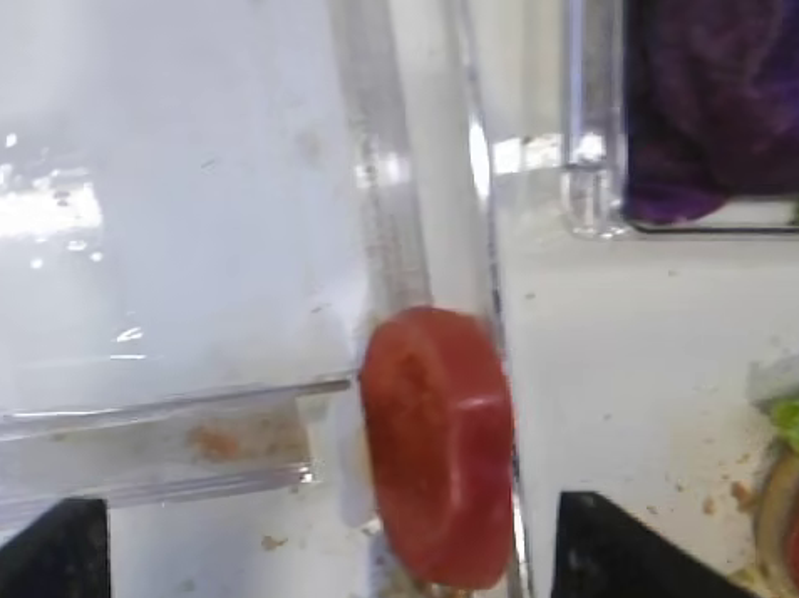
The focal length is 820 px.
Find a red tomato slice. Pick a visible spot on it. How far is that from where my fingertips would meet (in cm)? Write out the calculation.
Where the fingertips would meet: pixel (333, 553), depth ≈ 12.1 cm
Red tomato slice: pixel (438, 443), depth ≈ 23.0 cm
Ahead = object depth - fingertip depth = 23.0 - 12.1 = 10.9 cm
Right of the fingertips ≈ 3.0 cm
Down from the fingertips ≈ -0.6 cm
Total distance = sqrt(ahead^2 + right^2 + down^2) = sqrt(10.9^2 + 3.0^2 + (-0.6)^2) = 11.3 cm
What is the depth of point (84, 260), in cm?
27.5
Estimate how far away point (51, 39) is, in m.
0.268
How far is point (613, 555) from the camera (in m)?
0.098
